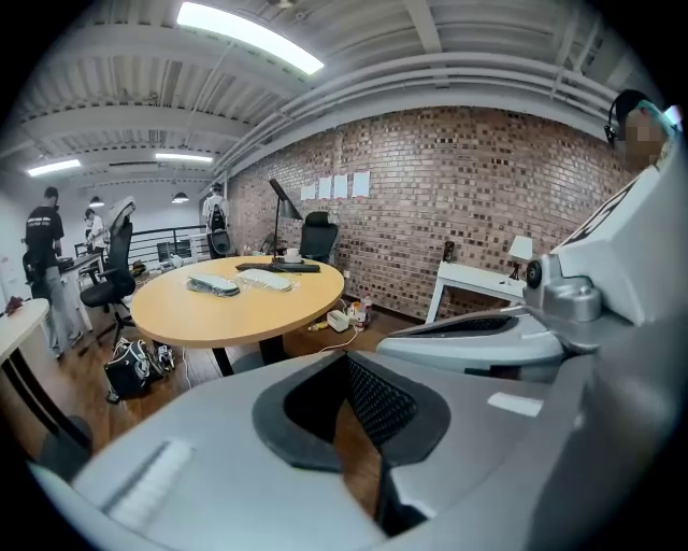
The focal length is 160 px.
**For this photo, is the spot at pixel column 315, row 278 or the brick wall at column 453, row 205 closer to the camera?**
the spot at pixel column 315, row 278

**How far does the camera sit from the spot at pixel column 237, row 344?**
1.1 feet

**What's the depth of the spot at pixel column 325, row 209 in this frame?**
7.2 feet

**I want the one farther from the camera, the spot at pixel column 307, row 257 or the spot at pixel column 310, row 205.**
the spot at pixel column 310, row 205

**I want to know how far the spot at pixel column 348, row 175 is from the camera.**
6.1 feet

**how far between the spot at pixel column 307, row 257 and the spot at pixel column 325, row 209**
3.7 feet

